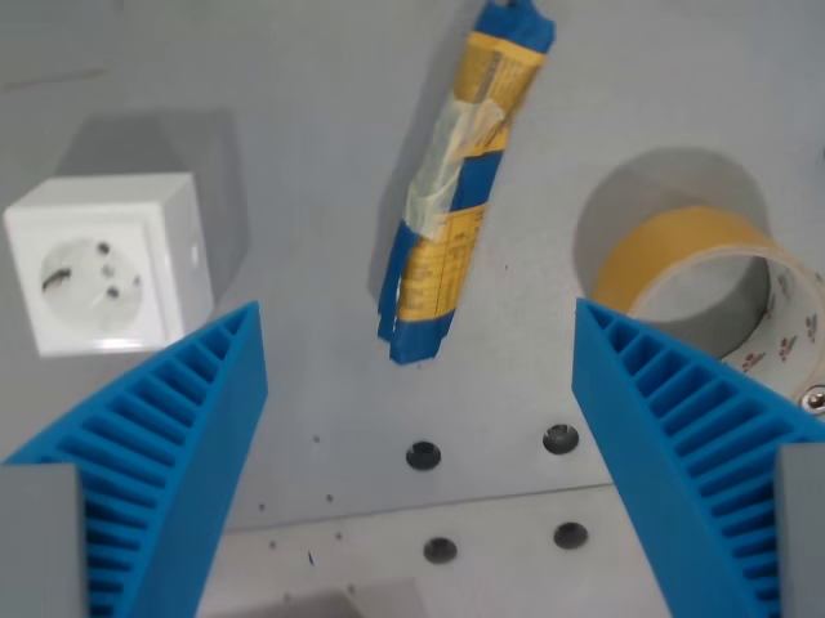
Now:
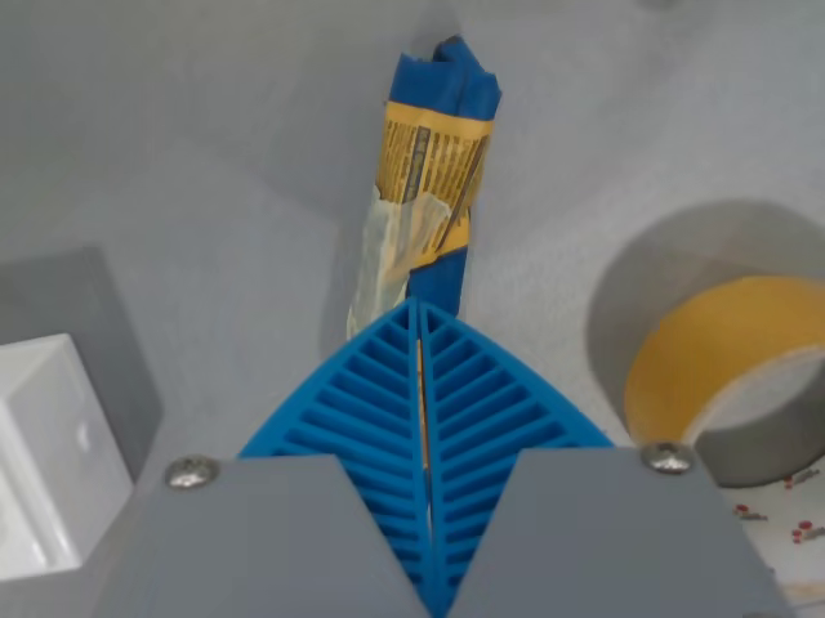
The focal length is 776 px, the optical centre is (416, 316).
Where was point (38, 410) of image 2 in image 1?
[175, 221]
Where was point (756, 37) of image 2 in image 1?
[727, 31]
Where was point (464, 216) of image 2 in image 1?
[506, 127]
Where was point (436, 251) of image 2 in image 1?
[484, 147]
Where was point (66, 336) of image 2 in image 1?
[191, 174]
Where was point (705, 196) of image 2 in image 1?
[675, 141]
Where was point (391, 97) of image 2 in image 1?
[475, 28]
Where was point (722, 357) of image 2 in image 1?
[671, 250]
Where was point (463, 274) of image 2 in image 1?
[496, 172]
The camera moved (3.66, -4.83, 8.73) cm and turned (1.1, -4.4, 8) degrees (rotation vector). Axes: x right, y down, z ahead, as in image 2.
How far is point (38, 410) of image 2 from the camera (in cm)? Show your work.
Match in image 1: (175, 221)
Lens distortion: small
Corrected for the turn = (175, 221) rotated by (-1.1, 4.4, -8) degrees = (230, 267)
Shift in x = 230 - 38 = 192 px
Pixels from centre = 230 - 416 = -186 px
Depth = (focal length × move right - pixels from centre × move ahead) / shift = (776 × 3.66 - (-186) × 8.73) / 192 = (2840.16 - (-1623.78)) / 192 = 4463.94 / 192 = 23.2 cm
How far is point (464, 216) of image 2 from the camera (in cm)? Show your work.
Match in image 1: (506, 127)
Lens distortion: small
Corrected for the turn = (506, 127) rotated by (-1.1, 4.4, -8) degrees = (540, 126)
Shift in y = 126 - 216 = -90 px
Pixels from centre = 126 - 316 = -190 px
Depth = (focal length × move down - pixels from centre × move ahead) / shift = (776 × (-4.83) - (-190) × 8.73) / (-90) = (-3748.08 - (-1658.7)) / (-90) = -2089.38 / (-90) = 23.2 cm
